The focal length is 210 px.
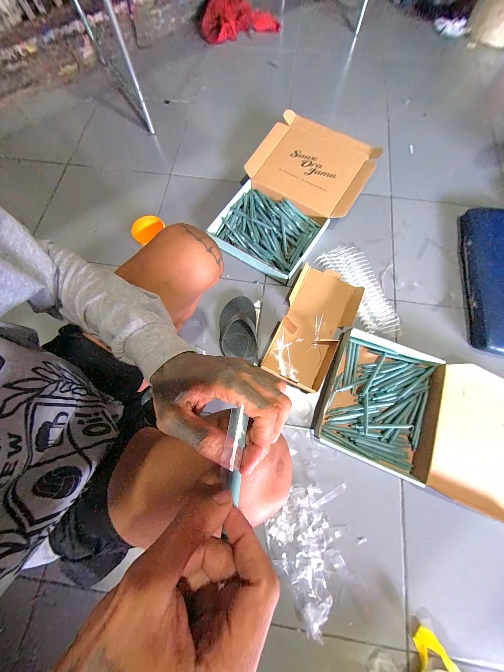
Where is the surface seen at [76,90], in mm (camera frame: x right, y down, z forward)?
(-734, -1028, 885)

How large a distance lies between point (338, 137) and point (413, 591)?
1.197 m

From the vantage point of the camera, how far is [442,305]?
61.9 cm

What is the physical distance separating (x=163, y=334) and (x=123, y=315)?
4.6 centimetres

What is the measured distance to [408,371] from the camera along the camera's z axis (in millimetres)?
560

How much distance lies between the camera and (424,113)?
28.20 inches

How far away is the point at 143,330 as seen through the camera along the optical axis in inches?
8.87

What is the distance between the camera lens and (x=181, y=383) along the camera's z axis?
0.185m

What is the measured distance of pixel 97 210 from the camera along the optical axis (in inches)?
40.36

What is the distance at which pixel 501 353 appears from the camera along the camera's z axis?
55.0 centimetres

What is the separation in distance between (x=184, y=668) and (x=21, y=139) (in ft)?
5.044

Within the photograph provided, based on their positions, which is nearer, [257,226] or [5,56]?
[257,226]

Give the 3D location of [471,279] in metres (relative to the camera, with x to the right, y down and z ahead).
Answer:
(0.639, -0.165, 0.616)

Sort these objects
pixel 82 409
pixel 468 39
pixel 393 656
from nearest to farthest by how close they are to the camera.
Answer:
pixel 82 409
pixel 393 656
pixel 468 39

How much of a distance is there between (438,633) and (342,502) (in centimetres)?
26.4

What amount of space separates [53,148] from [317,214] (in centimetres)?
116.5

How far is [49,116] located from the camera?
879 mm

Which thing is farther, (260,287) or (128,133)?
(128,133)

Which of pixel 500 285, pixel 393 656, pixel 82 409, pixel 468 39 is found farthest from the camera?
pixel 468 39

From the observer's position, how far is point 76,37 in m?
0.805

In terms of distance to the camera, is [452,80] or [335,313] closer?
[335,313]

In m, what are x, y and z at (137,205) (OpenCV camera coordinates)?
(-0.515, -0.586, 0.948)

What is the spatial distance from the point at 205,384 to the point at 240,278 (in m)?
0.536
